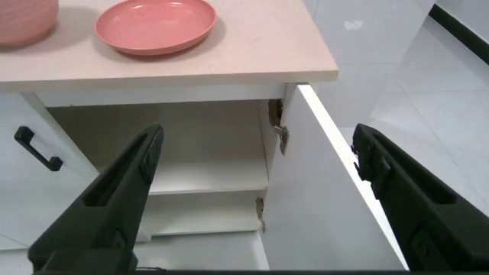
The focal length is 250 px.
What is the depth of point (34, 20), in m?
0.316
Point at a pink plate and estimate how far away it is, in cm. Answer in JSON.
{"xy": [147, 27], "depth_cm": 35.9}
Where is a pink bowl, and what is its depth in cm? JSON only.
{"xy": [27, 15], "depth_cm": 30.6}
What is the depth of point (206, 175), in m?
0.611
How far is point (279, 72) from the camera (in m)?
0.291
